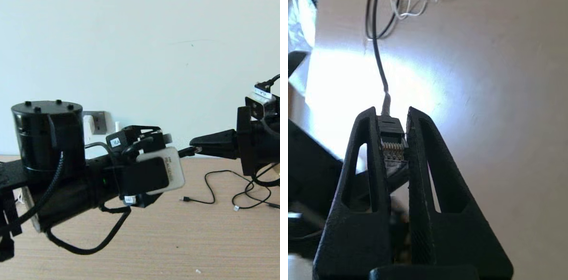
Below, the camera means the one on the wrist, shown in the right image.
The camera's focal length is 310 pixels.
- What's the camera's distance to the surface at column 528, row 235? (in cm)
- Around 39.6 cm.
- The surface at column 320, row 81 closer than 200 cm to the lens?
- Yes.
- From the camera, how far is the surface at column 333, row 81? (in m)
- Around 0.839 m.
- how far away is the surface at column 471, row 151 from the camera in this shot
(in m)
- Around 0.456 m.
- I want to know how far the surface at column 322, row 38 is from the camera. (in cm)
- Around 90.3 cm.
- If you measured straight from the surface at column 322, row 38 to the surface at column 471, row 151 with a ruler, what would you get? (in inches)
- Around 26.5 in.
